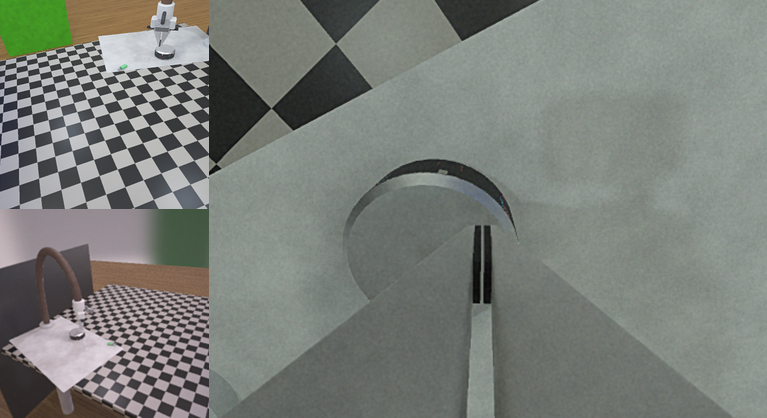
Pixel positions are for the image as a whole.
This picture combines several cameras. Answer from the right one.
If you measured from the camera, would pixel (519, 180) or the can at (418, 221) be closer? can at (418, 221)
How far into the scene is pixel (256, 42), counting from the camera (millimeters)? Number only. 126
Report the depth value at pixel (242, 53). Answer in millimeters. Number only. 128
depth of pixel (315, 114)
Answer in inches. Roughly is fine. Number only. 5
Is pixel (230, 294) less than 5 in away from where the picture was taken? nope
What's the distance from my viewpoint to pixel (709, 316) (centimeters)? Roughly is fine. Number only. 19
